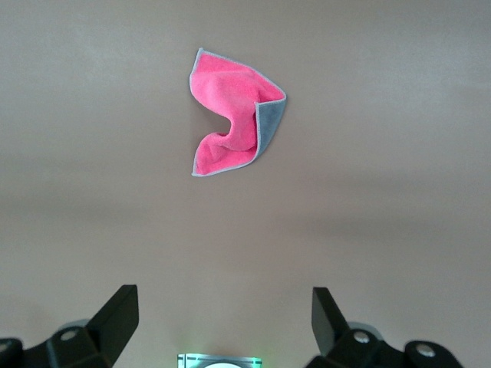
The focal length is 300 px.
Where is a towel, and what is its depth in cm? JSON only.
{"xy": [233, 115], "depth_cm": 47.5}
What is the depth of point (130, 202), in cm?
58.7
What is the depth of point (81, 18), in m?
0.500
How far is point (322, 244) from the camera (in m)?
0.609
